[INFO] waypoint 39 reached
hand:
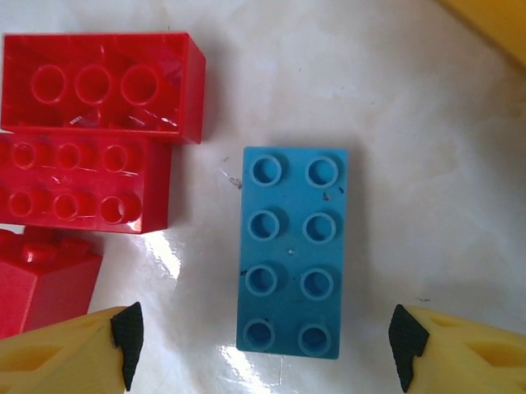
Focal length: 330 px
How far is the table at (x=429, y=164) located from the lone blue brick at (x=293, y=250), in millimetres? 57 millimeters
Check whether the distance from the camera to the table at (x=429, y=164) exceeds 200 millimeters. Nope
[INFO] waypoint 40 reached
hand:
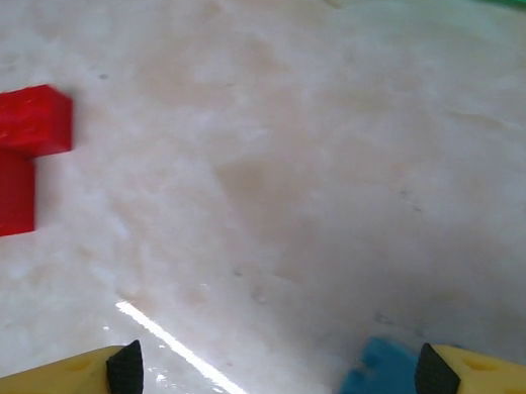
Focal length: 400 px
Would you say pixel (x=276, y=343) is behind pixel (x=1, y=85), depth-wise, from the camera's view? Nope
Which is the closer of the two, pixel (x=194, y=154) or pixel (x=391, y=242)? Pixel (x=391, y=242)
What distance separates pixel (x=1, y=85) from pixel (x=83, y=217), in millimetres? 108 millimeters
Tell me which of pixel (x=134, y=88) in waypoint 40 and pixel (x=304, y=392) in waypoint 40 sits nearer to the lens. Pixel (x=304, y=392) in waypoint 40
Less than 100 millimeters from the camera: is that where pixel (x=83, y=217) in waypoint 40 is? Nope
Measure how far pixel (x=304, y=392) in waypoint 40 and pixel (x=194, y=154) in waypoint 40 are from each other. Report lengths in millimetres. 124 millimeters
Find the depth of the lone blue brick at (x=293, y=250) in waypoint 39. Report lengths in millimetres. 99 millimeters
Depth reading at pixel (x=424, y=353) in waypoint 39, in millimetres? 75 millimeters
